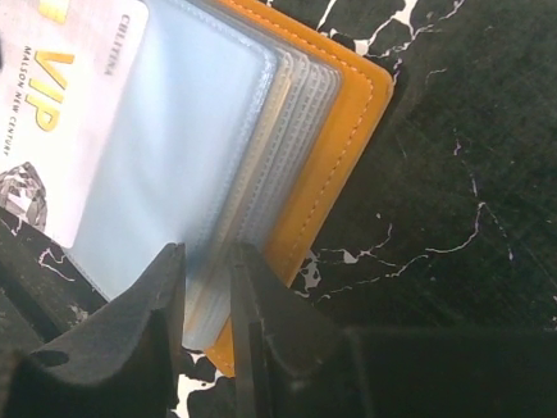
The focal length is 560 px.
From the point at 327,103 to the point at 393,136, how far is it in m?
0.02

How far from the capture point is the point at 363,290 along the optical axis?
152mm

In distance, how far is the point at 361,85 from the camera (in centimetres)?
13.2

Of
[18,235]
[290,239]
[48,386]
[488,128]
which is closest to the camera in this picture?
[48,386]

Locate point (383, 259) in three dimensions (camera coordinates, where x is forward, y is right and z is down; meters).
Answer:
(0.147, 0.026, 0.013)

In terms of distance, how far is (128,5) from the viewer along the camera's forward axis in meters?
0.14

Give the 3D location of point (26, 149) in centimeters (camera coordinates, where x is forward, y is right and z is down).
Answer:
(16.3, -7.8, -1.8)

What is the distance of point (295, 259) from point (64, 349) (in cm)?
8.7

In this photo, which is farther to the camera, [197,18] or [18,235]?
[18,235]

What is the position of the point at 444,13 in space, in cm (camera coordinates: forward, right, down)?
(12.4, 3.6, -4.3)

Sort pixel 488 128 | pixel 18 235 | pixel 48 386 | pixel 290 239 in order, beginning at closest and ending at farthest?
pixel 48 386 → pixel 488 128 → pixel 290 239 → pixel 18 235

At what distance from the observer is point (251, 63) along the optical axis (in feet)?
0.41

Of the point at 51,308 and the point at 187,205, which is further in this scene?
the point at 51,308

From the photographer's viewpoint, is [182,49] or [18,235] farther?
[18,235]

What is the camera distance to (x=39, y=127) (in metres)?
0.16

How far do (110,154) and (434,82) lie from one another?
0.09 m

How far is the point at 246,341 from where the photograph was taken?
87 millimetres

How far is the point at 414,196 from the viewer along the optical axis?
0.14 metres

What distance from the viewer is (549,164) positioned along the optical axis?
12.4 cm

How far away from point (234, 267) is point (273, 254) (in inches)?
1.25

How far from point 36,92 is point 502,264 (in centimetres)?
13.2

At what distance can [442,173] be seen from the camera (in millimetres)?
134

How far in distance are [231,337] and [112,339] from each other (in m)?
0.09
